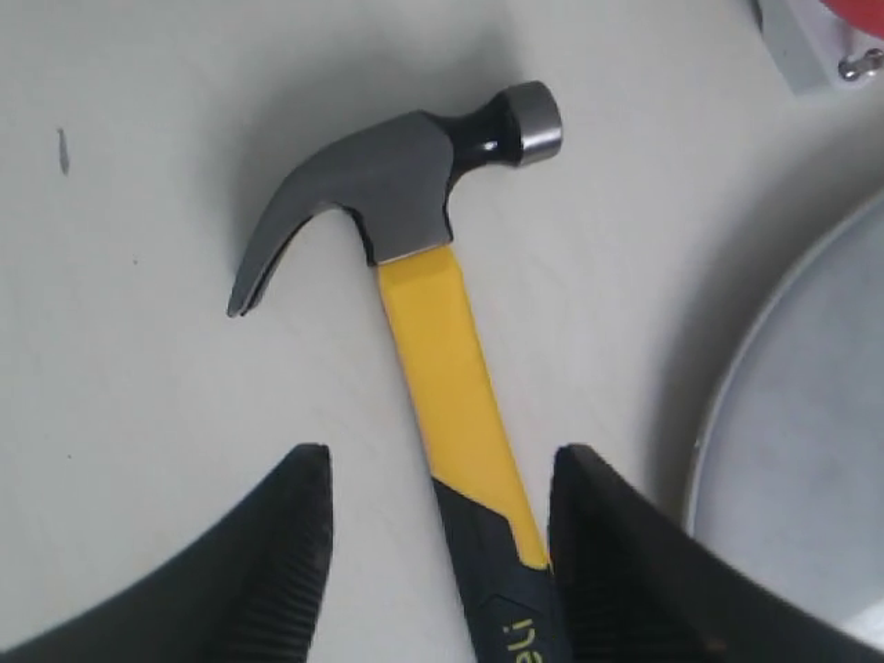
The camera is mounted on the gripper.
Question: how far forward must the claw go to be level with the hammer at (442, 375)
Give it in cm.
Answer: 7.8 cm.

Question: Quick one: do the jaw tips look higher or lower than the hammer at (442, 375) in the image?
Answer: Lower.

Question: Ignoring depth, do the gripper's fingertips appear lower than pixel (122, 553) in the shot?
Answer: No.

